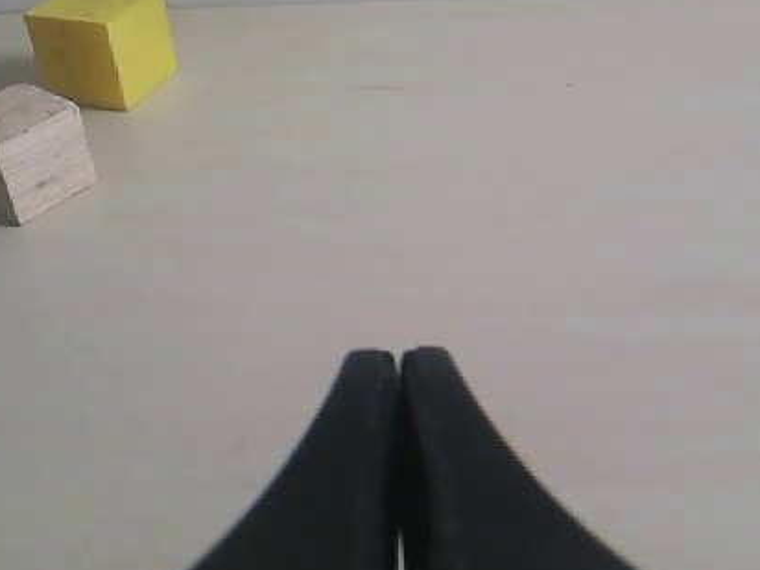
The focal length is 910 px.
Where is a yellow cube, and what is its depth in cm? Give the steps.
Location: (104, 47)
Edge pixels: (38, 60), (171, 29)
Size in the image = sqrt((171 - 38)^2 + (60 - 29)^2) = 137 px
Physical size ≈ 8.3 cm
Distance from the camera = focal length * physical size / size in the image = 910 * 8.3 / 137 = 55.1 cm
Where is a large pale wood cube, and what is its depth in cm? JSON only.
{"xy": [17, 142], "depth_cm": 45.6}
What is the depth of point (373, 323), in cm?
39.6
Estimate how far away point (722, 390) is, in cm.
35.4
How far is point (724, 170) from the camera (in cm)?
47.7
